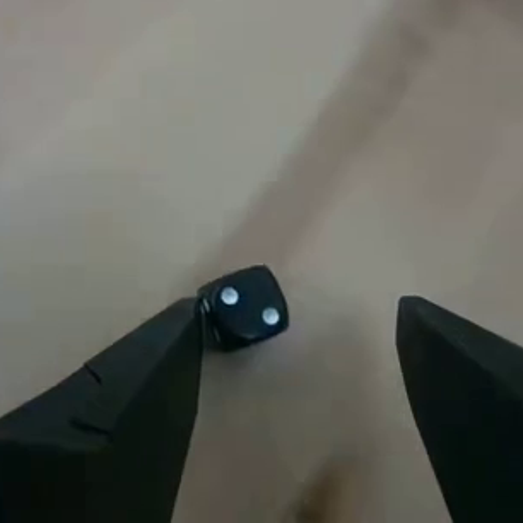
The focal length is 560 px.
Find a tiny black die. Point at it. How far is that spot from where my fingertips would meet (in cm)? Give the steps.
Where the fingertips would meet: pixel (305, 317), depth ~ 11.0 cm
Tiny black die: pixel (245, 310), depth ~ 10.5 cm
Forward = object depth - fingertip depth = 10.5 - 11.0 = -0.5 cm
Right of the fingertips ~ -1.2 cm
Down from the fingertips ~ -0.2 cm
Distance = sqrt(forward**2 + right**2 + down**2) = sqrt((-0.5)**2 + (-1.2)**2 + (-0.2)**2) = 1.3 cm
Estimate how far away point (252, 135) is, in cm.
12.5
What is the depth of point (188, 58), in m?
0.126
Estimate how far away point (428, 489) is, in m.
0.114
